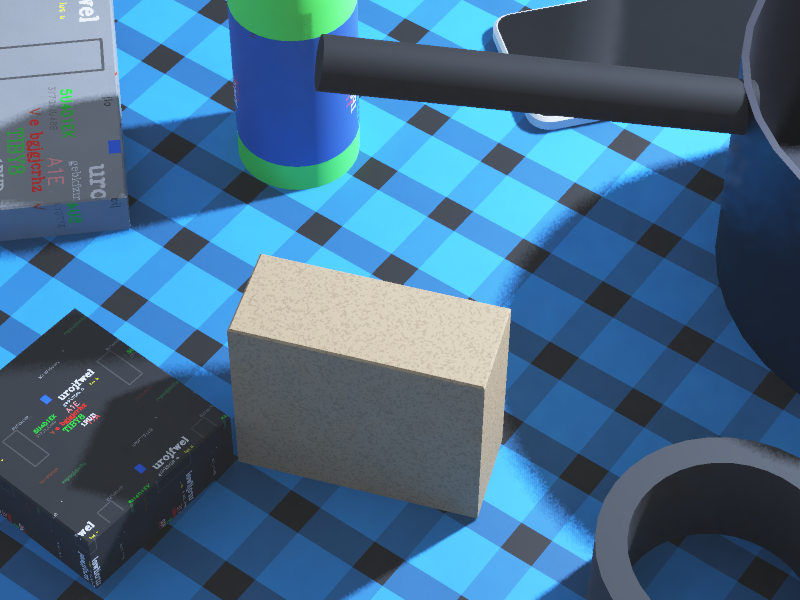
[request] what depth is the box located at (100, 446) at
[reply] 83.7 centimeters
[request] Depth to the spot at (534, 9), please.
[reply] 103.0 centimeters
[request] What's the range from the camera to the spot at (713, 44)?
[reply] 101.5 centimeters
